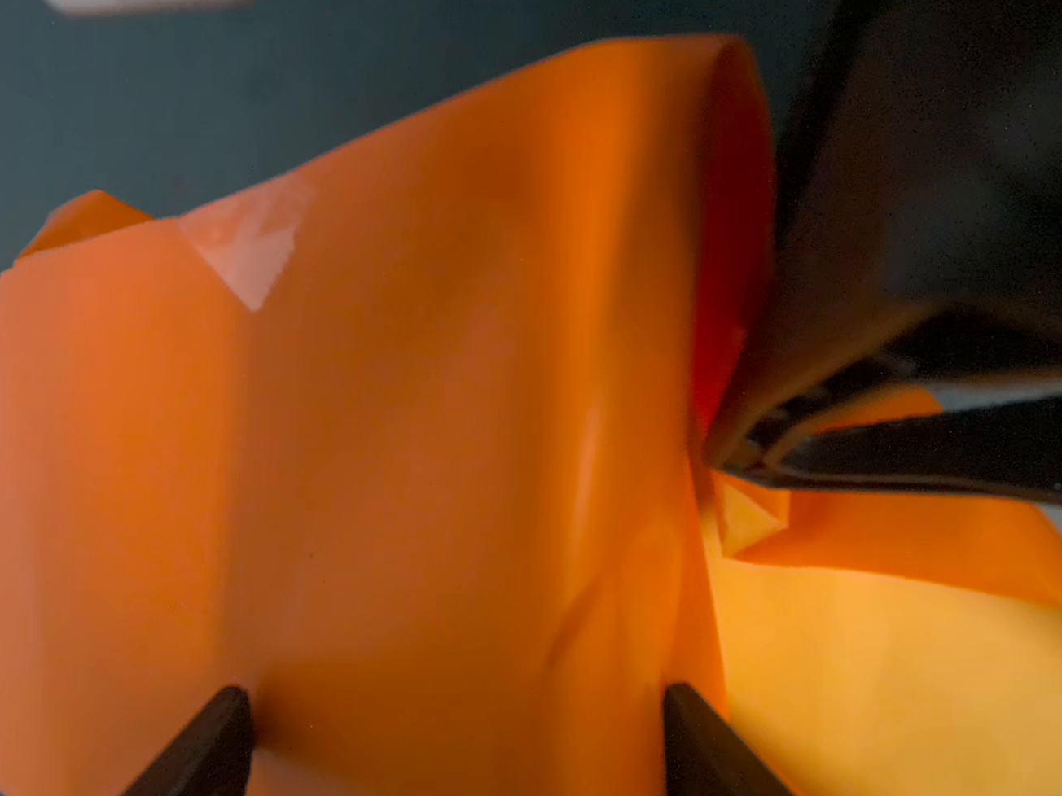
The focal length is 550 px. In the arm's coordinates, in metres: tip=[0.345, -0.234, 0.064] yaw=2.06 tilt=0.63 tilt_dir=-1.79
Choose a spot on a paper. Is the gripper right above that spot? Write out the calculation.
Paper: at (399, 446)
Spot straight below the gripper: (449, 726)
Gap right in the picture ≈ -0.002 m
Gap up in the picture ≈ 0.047 m
Picture right, in the arm's axes = (cos(yaw), sin(yaw)) = (cos(2.06), sin(2.06)) = (-0.470, 0.883)
Picture up, in the arm's axes = (-sin(yaw), cos(yaw)) = (-0.883, -0.470)
Move = gap right × picture right + gap up × picture up = -0.002 × (-0.470, 0.883) + 0.047 × (-0.883, -0.470) = (-0.041, -0.024) m
New position = tip + move = (0.345, -0.234) + (-0.041, -0.024) = (0.304, -0.258) m
Length of the move = √((-0.041)² + (-0.024)²) = 0.048 m
Lined up (within 0.02 m)? 0.048 ≥ 0.02, so no
